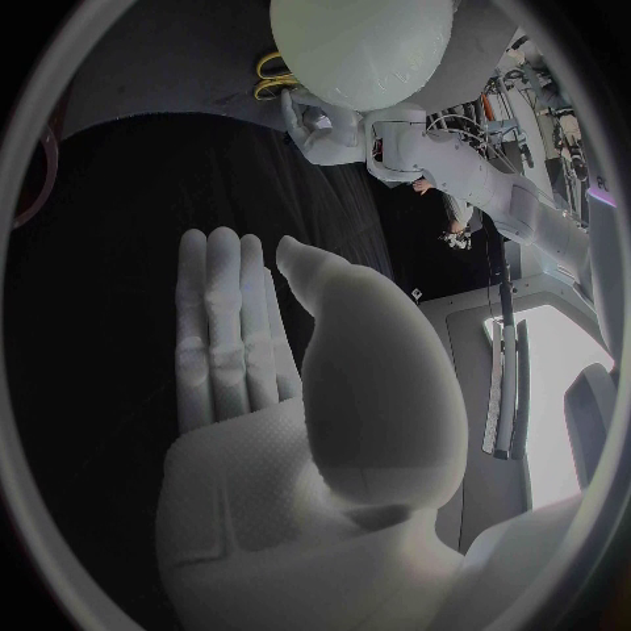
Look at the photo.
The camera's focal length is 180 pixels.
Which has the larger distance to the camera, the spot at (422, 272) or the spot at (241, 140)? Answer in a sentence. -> The spot at (422, 272) is deeper.
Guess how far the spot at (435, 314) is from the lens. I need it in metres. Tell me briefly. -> Close to 2.13 m.
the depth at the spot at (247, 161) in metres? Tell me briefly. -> Roughly 0.63 m from the viewpoint.
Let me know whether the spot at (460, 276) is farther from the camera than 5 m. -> No
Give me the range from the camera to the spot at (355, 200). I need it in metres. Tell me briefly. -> Looks like 1.64 m.
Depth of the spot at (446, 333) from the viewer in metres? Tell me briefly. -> Maybe 1.78 m.
